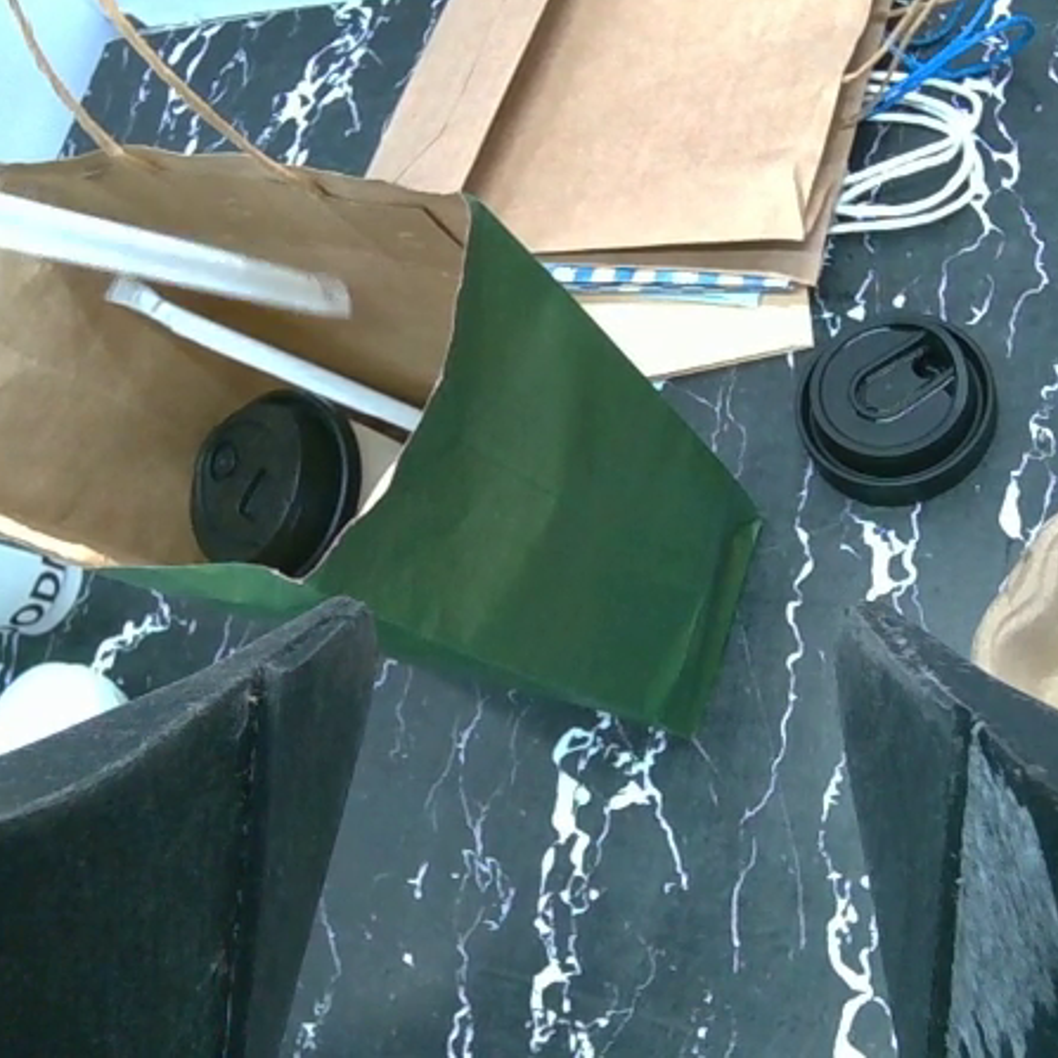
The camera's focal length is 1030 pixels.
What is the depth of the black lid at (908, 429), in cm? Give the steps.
Physical size ≈ 8.4 cm
Endpoints: (857, 326), (940, 491)
Size in the image = √((940 - 857)² + (491 - 326)²) = 185 px
Distance = focal length × physical size / size in the image = 1030 × 8.4 / 185 = 46.8 cm
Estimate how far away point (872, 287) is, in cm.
51.0
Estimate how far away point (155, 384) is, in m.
0.420
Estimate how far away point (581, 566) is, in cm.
34.2
